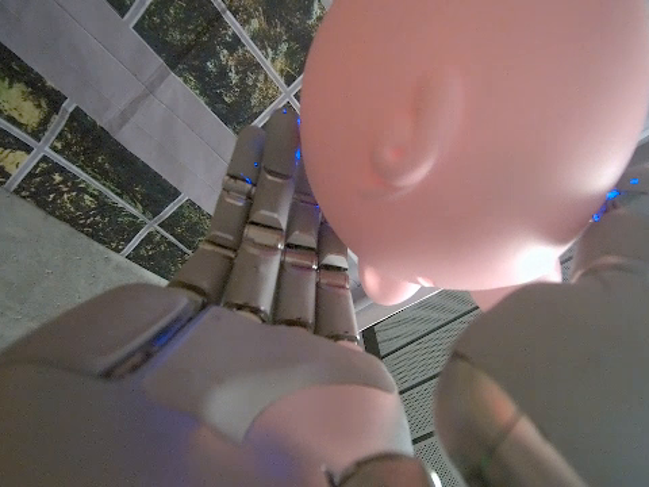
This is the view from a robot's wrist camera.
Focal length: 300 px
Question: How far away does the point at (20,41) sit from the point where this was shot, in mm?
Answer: 462 millimeters

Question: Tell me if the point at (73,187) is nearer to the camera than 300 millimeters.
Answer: No

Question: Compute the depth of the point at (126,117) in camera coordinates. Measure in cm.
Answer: 52.7 centimeters

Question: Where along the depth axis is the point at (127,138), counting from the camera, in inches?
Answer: 21.6 inches

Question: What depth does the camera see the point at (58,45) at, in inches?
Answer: 18.4 inches

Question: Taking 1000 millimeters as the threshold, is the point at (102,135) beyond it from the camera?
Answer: No

